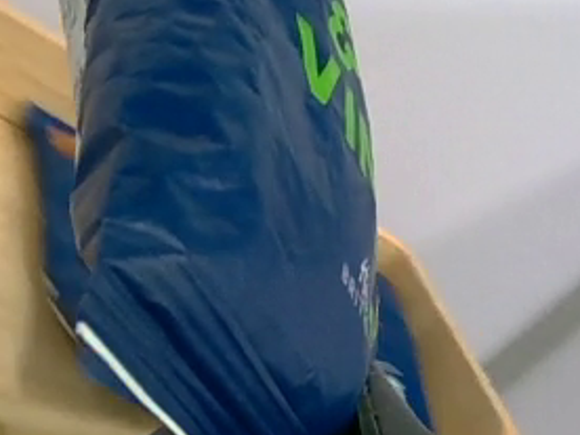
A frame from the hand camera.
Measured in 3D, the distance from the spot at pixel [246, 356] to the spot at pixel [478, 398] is 434 mm.
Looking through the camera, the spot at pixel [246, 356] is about 99 mm away.
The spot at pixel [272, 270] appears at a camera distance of 103 mm.
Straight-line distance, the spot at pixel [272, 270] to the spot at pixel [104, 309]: 23 mm.
